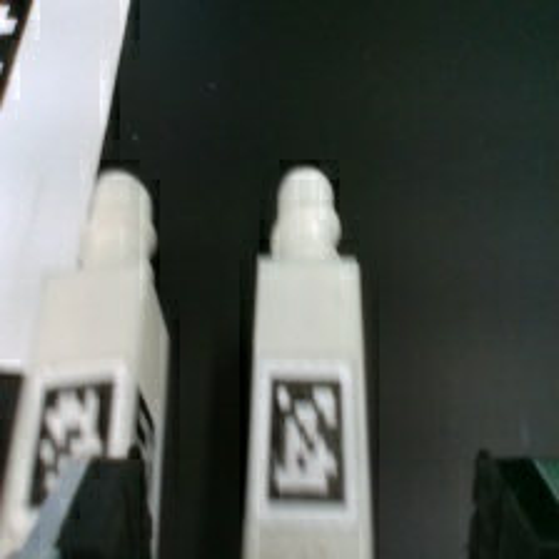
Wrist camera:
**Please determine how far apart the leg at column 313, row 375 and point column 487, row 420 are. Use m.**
0.069

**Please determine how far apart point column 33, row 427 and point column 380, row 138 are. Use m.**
0.143

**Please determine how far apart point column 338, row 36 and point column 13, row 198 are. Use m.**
0.151

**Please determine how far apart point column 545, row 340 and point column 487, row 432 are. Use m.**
0.033

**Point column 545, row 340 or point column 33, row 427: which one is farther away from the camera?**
point column 545, row 340

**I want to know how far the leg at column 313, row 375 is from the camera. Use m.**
0.109

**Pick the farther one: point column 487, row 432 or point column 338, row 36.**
point column 338, row 36

